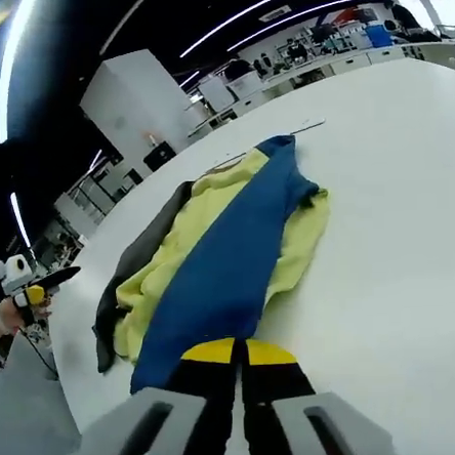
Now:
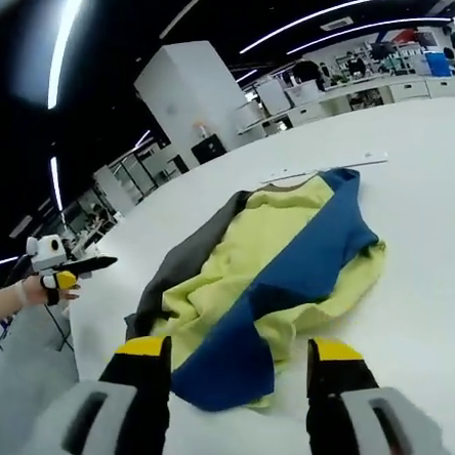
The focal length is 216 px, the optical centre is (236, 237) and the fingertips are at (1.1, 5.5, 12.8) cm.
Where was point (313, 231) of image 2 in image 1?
[247, 194]
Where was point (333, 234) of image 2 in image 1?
[270, 193]
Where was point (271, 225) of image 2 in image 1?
[212, 205]
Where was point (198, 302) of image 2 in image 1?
[146, 289]
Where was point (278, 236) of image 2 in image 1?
[220, 211]
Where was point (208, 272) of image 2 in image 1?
[156, 260]
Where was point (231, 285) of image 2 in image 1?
[174, 263]
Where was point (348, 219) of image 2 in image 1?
[285, 177]
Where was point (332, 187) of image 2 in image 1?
[267, 154]
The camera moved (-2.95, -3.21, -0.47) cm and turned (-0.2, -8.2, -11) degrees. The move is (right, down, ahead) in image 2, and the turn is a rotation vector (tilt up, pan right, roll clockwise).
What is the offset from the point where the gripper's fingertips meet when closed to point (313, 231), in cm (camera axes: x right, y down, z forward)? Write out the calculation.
Same point in image 1: (247, 194)
Lens distortion: small
Without the rotation = (247, 194) rotated by (0.2, 8.2, 11) degrees = (287, 198)
Parallax in y = 198 - 231 = -33 px
Pixels from centre = 198 - 237 = -39 px
Depth = (focal length · move down - pixels from centre · move ahead) / parallax = (216 · (-3.21) - (-39) · (-0.47)) / (-33) = (-693.36 - 18.33) / (-33) = -711.69 / (-33) = 21.6 cm
Right of the camera ≈ 8.0 cm
Down from the camera ≈ -0.6 cm
From the fingertips = (right, down, depth) - fingertips = (8.0, -0.6, 21.6) - (1.1, 5.5, 12.8) = (6.9, -6.1, 8.8) cm
Would the fingertips close on that exact spot? no
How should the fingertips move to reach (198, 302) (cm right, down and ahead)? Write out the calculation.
Same point in image 1: (146, 289)
Lens distortion: small
Without the rotation = (146, 289) rotated by (0.2, 8.2, 11) degrees = (173, 271)
Parallax in y = 271 - 302 = -31 px
Pixels from centre = 271 - 237 = 34 px
Depth = (focal length · move down - pixels from centre · move ahead) / parallax = (216 · (-3.21) - 34 · (-0.47)) / (-31) = (-693.36 - (-15.98)) / (-31) = -677.38 / (-31) = 21.9 cm
Right of the camera ≈ -4.0 cm
Down from the camera ≈ 6.9 cm
From the fingertips = (right, down, depth) - fingertips = (-4.0, 6.9, 21.9) - (1.1, 5.5, 12.8) = (-5.1, 1.4, 9.1) cm
Would the fingertips close on that exact spot? no
